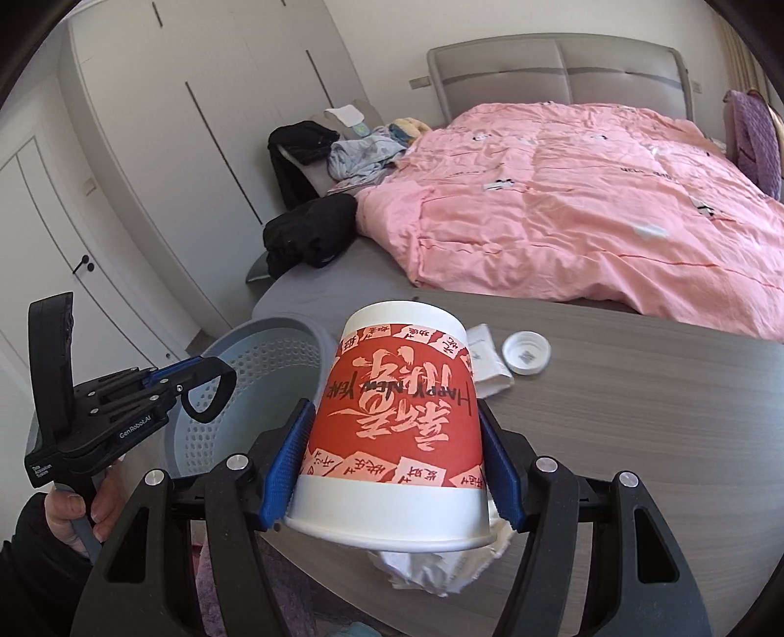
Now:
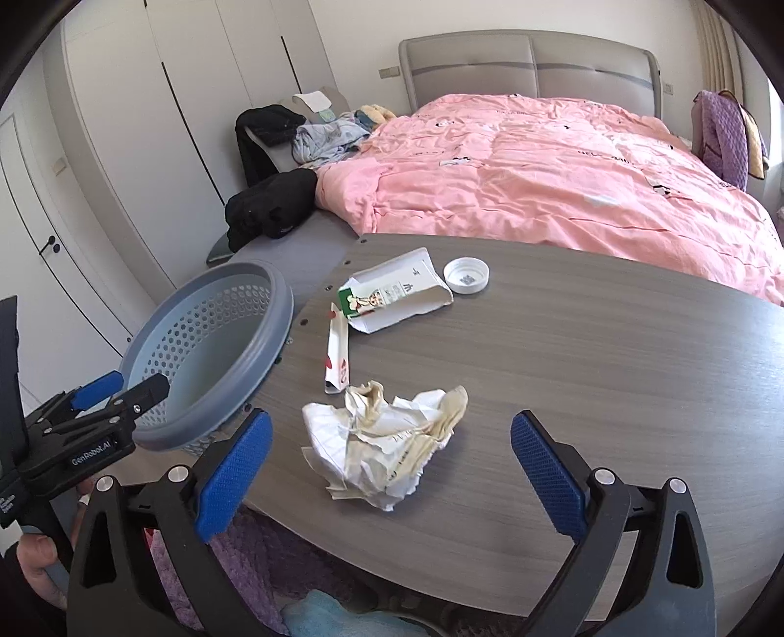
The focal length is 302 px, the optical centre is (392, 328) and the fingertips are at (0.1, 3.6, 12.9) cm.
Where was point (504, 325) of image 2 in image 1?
[561, 410]
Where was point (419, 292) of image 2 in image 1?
[481, 381]
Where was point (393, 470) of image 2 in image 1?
[453, 574]
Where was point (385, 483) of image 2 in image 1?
[444, 584]
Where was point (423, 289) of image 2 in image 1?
[484, 378]
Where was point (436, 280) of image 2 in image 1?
[497, 365]
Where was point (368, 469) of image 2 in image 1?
[429, 573]
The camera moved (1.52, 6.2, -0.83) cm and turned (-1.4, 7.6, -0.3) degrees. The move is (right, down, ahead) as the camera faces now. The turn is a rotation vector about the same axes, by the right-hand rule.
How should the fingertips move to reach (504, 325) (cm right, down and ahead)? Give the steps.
Match in image 1: (561, 410)
Lens distortion: too large to triangulate
Depth by eye ≈ 22.3 cm
Right of the camera ≈ 8.7 cm
Down from the camera ≈ -0.3 cm
From the fingertips = (right, down, depth) - fingertips = (8.7, -0.3, 22.3) - (0.1, 3.6, 12.9) = (8.6, -3.9, 9.4) cm
If I closed now, would that point be between the fingertips? no
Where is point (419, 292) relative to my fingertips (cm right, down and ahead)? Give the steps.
Match in image 1: (481, 381)
Lens distortion: small
Without the rotation = (481, 381) rotated by (1.4, -7.6, 0.3) degrees = (438, 372)
Parallax in y = 372 - 292 = 80 px
Pixels from centre = 372 - 328 = 44 px
Depth = (focal length * move down - pixels from centre * move ahead) / parallax = (302 * 6.2 - 44 * (-0.83)) / 80 = (1872.4 - (-36.52)) / 80 = 1908.92 / 80 = 23.9 cm
Right of the camera = (x - centre x) * depth / focal length = (419 - 392) * 23.9 / 302 = 2.1 cm
Down from the camera = (y - centre y) * depth / focal length = (292 - 328) * 23.9 / 302 = -2.8 cm
From the fingertips = (right, down, depth) - fingertips = (2.1, -2.8, 23.9) - (0.1, 3.6, 12.9) = (2.0, -6.4, 11.0) cm
If I closed now, would that point be between the fingertips? no
